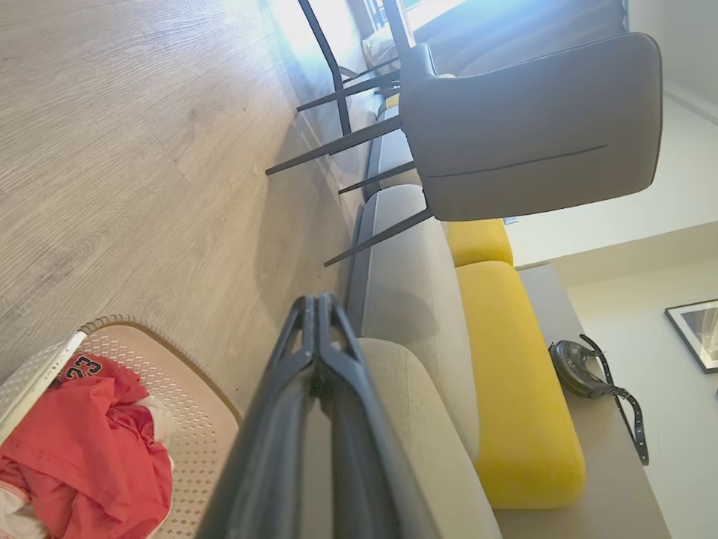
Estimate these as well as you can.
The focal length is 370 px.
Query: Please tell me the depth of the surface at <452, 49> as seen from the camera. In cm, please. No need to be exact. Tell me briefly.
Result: The surface at <452, 49> is at a depth of 321 cm.
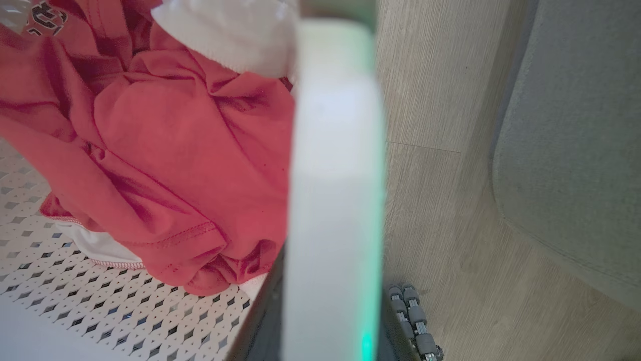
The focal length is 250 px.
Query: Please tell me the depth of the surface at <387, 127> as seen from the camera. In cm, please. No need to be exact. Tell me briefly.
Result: The surface at <387, 127> is at a depth of 39 cm.
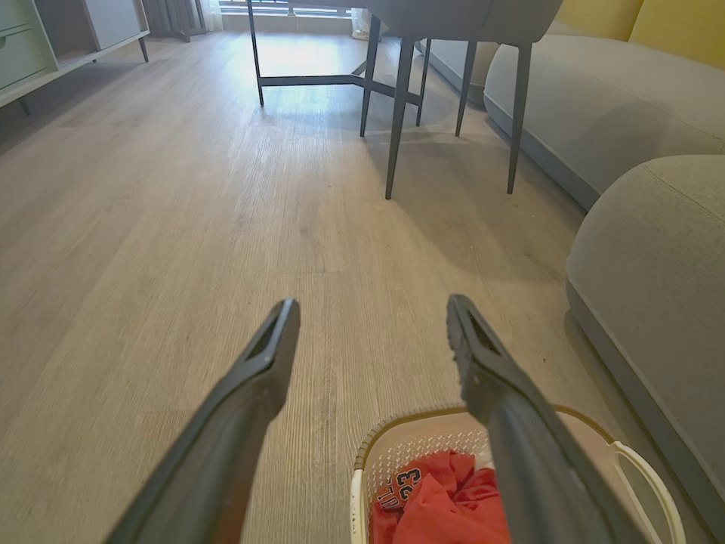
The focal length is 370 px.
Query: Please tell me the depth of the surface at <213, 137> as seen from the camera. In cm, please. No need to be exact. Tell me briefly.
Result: The surface at <213, 137> is at a depth of 139 cm.
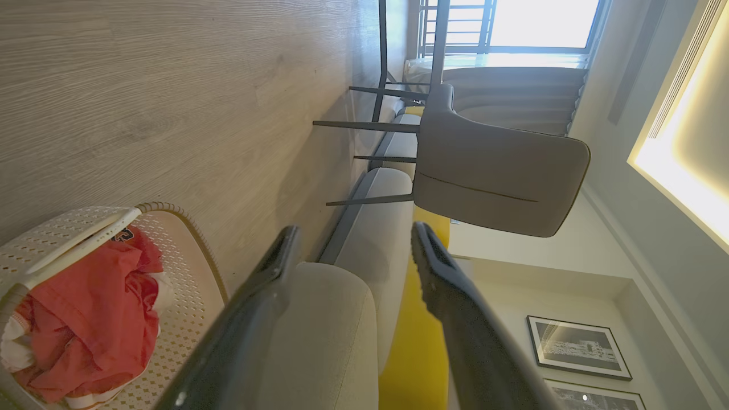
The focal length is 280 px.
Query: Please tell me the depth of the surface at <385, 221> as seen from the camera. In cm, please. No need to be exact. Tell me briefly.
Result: The surface at <385, 221> is at a depth of 140 cm.
